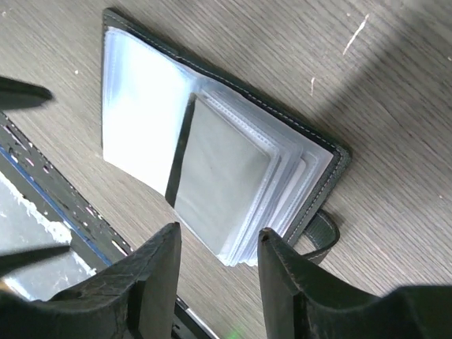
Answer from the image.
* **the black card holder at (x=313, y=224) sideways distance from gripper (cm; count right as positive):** 5.2
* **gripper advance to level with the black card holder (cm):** 2.4
